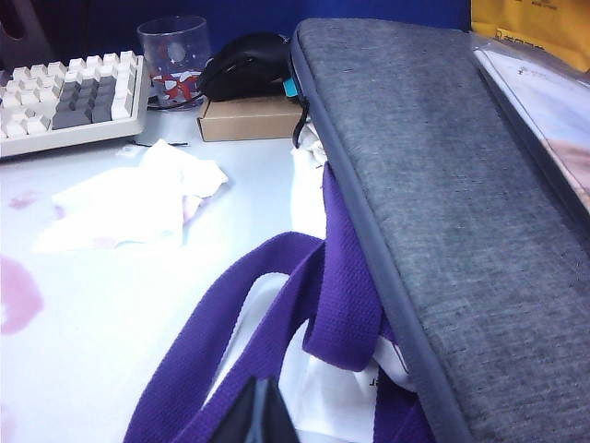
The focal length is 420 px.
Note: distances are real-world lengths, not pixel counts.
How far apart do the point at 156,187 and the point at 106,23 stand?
1.017 feet

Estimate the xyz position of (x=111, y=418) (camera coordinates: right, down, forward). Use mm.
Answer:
(-97, 101, 215)

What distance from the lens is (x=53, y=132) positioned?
422 millimetres

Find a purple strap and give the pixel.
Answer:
(269, 341)

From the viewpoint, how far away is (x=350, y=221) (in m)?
0.183

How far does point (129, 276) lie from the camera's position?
296mm

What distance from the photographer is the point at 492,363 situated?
0.446 feet

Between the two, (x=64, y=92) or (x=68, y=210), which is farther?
(x=64, y=92)

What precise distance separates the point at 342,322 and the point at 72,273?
0.758 feet

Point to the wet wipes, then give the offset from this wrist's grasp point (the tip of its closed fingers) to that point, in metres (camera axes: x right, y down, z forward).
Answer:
(130,202), offset (-0.140, -0.053, 0.273)

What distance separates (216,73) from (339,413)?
347 millimetres

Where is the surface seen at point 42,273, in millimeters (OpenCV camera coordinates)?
(-187, 39, 306)

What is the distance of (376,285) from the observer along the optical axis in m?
0.161

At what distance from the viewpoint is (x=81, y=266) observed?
309 mm

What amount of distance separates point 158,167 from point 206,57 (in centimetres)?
15.6

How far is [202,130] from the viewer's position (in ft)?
1.447

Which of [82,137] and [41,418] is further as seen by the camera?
[82,137]

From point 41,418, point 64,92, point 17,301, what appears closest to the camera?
point 41,418

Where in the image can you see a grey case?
[442, 185]

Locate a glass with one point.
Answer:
(173, 57)

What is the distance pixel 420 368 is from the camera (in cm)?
13.8
